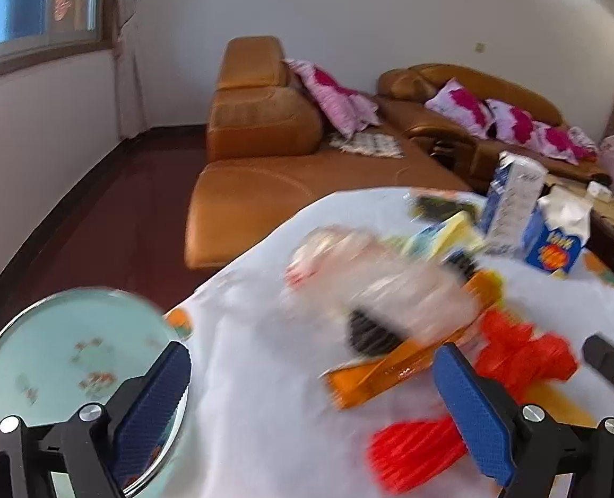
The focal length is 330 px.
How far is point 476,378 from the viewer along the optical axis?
0.083 m

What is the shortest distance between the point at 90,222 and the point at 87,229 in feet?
0.233

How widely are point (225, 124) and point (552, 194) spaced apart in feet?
3.404

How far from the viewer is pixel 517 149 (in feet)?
6.372

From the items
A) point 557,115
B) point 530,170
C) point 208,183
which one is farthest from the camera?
point 557,115

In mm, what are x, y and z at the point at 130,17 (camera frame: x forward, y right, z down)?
(1617, -1242, -1640)

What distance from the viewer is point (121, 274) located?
1.185m

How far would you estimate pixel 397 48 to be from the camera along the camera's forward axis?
2.247 meters

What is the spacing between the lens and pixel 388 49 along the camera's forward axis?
2.247 meters

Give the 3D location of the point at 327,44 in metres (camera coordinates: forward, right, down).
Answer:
(2.192, 0.156, -1.598)

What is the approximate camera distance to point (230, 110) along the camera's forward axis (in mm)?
1098

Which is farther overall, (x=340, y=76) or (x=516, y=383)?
(x=340, y=76)

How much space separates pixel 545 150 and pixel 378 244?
275.0 centimetres

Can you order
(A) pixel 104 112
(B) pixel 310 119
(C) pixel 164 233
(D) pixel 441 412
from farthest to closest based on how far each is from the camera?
(A) pixel 104 112
(C) pixel 164 233
(B) pixel 310 119
(D) pixel 441 412

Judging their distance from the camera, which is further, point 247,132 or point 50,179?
point 50,179

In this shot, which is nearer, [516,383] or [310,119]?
[516,383]

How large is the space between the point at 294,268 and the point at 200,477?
0.515ft

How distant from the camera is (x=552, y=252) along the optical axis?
0.347 m

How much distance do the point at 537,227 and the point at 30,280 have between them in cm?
167.5

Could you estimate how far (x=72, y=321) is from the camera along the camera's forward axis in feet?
0.904

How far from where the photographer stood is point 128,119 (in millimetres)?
2025

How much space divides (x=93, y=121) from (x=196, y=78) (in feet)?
2.911

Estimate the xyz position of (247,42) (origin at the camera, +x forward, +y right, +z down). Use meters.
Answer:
(1.367, -0.295, -1.020)
